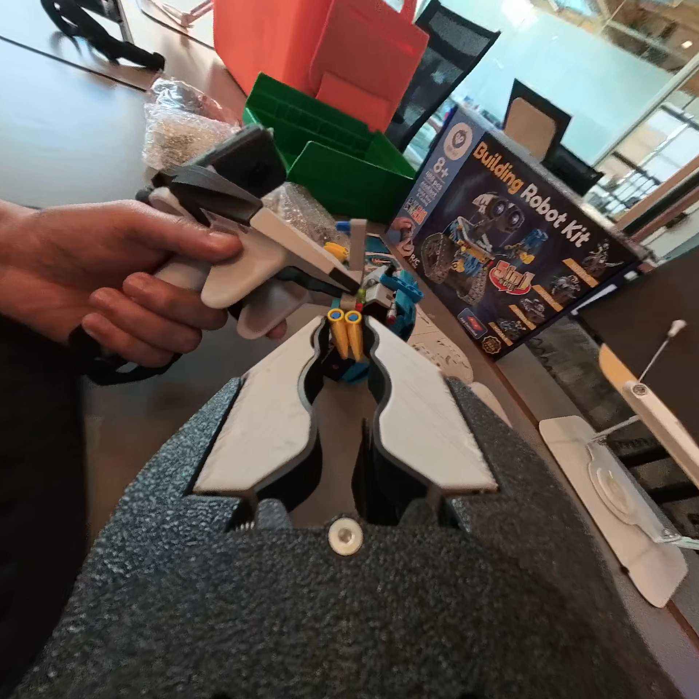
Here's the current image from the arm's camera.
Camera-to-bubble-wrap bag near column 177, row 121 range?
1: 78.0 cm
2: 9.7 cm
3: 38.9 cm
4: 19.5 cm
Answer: 3
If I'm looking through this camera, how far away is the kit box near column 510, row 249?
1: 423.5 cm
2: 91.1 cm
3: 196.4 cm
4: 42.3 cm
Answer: 4
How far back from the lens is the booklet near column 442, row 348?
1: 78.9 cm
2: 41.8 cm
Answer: 2
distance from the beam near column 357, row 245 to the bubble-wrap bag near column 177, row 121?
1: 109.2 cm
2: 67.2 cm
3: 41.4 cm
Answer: 3
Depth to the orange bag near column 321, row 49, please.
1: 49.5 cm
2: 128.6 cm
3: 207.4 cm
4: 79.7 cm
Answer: 1
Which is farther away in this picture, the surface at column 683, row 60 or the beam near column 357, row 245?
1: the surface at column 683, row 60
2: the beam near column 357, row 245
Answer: 1
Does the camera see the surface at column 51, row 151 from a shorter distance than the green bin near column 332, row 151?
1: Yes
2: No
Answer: 1
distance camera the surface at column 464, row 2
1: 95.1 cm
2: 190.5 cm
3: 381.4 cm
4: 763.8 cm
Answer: 3
